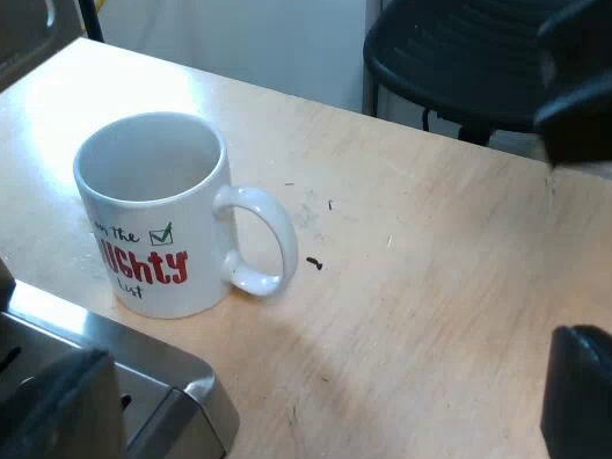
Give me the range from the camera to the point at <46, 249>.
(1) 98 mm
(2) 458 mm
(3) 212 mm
2
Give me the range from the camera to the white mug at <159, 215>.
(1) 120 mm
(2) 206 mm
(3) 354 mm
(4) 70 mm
3
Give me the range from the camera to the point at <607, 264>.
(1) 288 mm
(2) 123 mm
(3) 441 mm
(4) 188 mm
3
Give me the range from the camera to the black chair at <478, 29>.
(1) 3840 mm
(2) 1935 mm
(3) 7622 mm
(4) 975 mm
4
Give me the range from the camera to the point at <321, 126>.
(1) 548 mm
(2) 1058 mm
1
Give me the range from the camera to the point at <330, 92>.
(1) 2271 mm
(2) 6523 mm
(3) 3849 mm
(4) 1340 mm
4
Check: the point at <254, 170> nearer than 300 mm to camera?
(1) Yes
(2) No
2
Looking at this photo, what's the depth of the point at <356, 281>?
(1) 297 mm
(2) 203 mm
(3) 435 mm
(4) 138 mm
3
